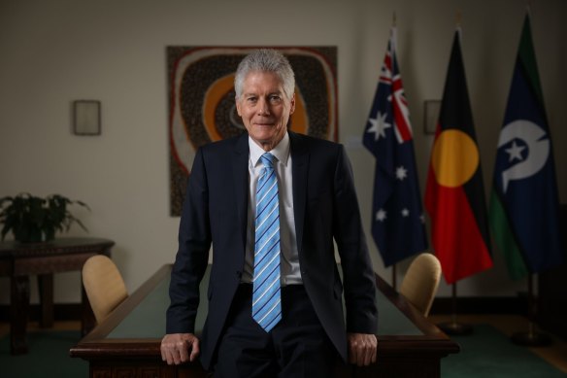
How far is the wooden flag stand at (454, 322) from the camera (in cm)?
453.3
